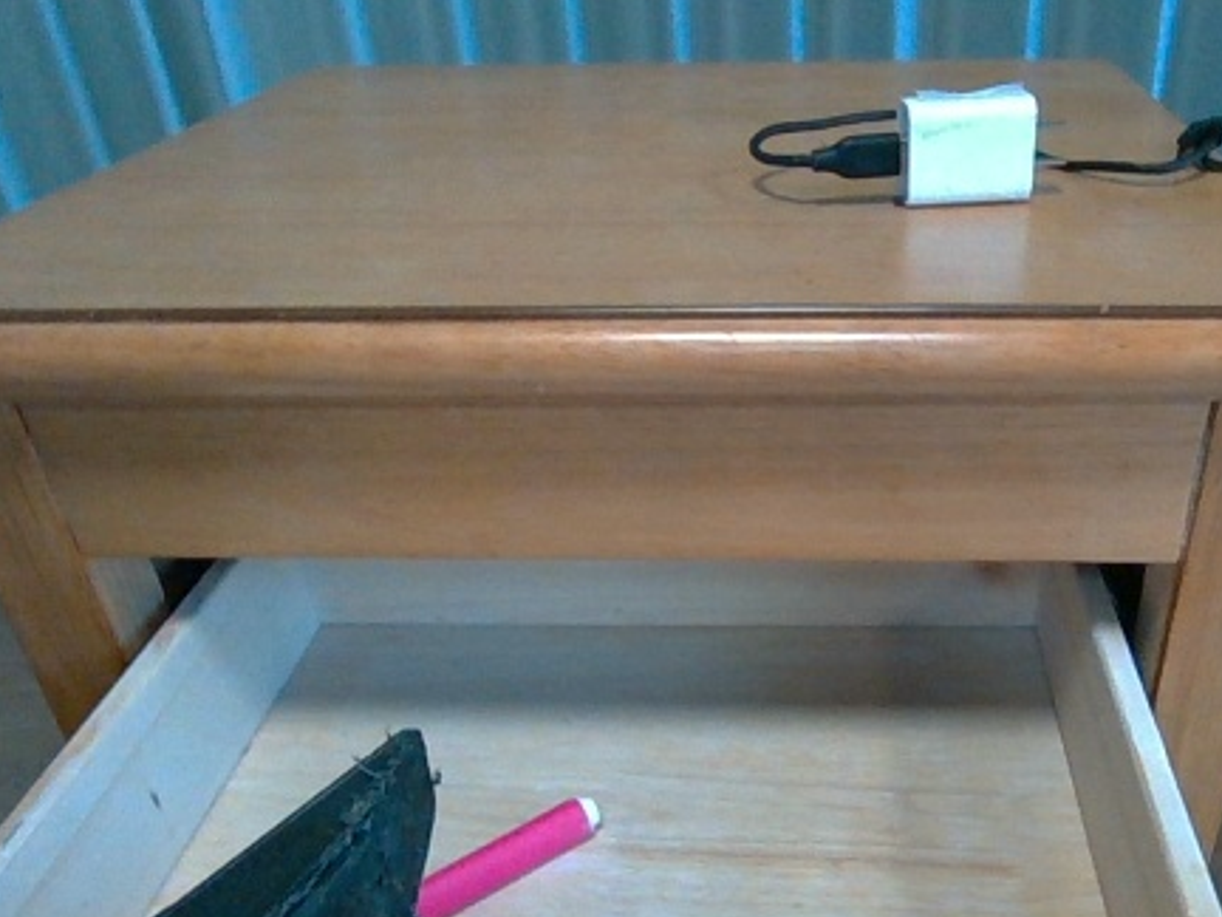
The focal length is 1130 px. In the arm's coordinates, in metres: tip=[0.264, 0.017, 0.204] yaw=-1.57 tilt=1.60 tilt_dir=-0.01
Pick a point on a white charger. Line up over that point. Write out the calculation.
White charger: at (971, 140)
Going straight down, the gripper lands: below the picture
Gap right in the picture ≈ 0.058 m
Gap up in the picture ≈ 0.332 m
Picture right, in the arm's axes = (cos(yaw), sin(yaw)) = (cos(-1.57), sin(-1.57)) = (0.001, -1.000)
Picture up, in the arm's axes = (-sin(yaw), cos(yaw)) = (1.000, 0.001)
Move = gap right × picture right + gap up × picture up = 0.058 × (0.001, -1.000) + 0.332 × (1.000, 0.001) = (0.332, -0.058) m
New position = tip + move = (0.264, 0.017) + (0.332, -0.058) = (0.596, -0.041) m
Distance to move = √(0.332² + (-0.058)²) = 0.337 m
Lined up already (within 0.02 m)? 0.337 ≥ 0.02, so no
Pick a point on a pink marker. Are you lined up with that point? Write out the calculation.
Pink marker: at (504, 861)
Going straight down, the gripper lands: below the picture
Gap right in the picture ≈ -0.114 m
Gap up in the picture ≈ 0.217 m
Picture right, in the arm's axes = (cos(yaw), sin(yaw)) = (cos(-1.57), sin(-1.57)) = (0.001, -1.000)
Picture up, in the arm's axes = (-sin(yaw), cos(yaw)) = (1.000, 0.001)
Move = gap right × picture right + gap up × picture up = -0.114 × (0.001, -1.000) + 0.217 × (1.000, 0.001) = (0.217, 0.114) m
New position = tip + move = (0.264, 0.017) + (0.217, 0.114) = (0.481, 0.131) m
Distance to move = √(0.217² + 0.114²) = 0.245 m
Lined up (within 0.02 m)? 0.245 ≥ 0.02, so no
